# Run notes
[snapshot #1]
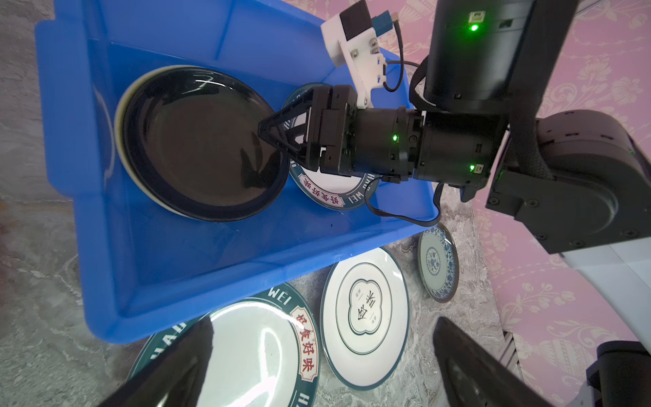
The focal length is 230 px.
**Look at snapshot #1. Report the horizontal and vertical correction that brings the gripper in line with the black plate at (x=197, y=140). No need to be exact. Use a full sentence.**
You point straight at the black plate at (x=197, y=140) after moving 122 mm to the left and 35 mm up.

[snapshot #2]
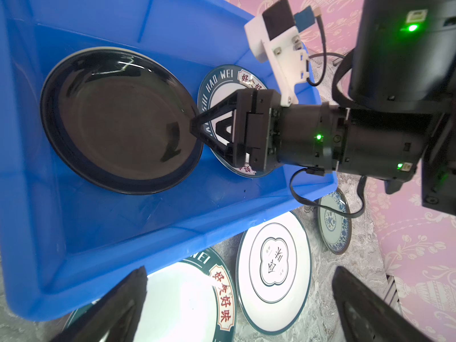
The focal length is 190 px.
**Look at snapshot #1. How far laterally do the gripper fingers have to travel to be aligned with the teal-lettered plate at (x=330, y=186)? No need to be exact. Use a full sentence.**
The horizontal offset in the image from the tool tip to the teal-lettered plate at (x=330, y=186) is 15 mm to the right.

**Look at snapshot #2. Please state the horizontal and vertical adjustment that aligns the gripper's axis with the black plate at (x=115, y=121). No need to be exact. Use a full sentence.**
To center the black plate at (x=115, y=121) on the tool axis, the gripper moves 129 mm to the left and 38 mm up.

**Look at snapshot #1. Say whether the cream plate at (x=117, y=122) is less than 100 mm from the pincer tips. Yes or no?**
no

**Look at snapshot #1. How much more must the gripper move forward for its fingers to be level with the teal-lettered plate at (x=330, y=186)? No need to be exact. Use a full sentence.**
Along the gripper's pointing direction, the teal-lettered plate at (x=330, y=186) lies ahead of the fingertips by 241 mm.

